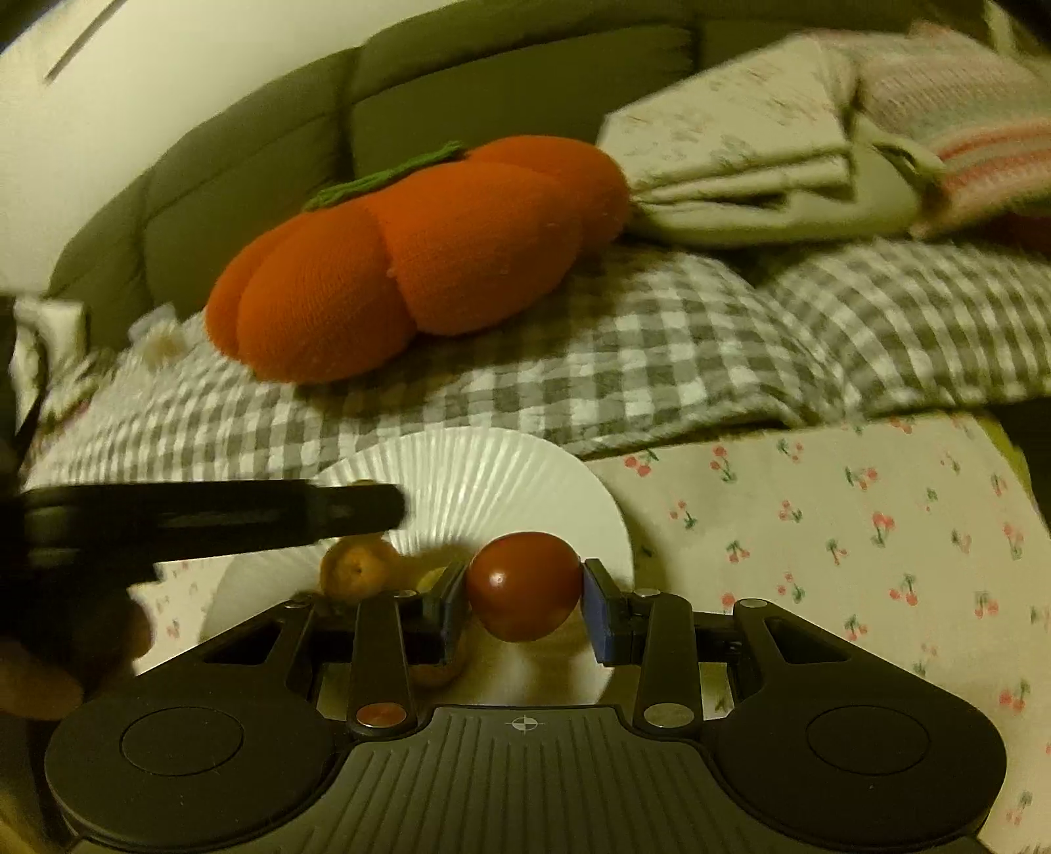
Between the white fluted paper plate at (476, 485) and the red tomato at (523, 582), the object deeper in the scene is the white fluted paper plate.
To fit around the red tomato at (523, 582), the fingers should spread 0.032 meters.
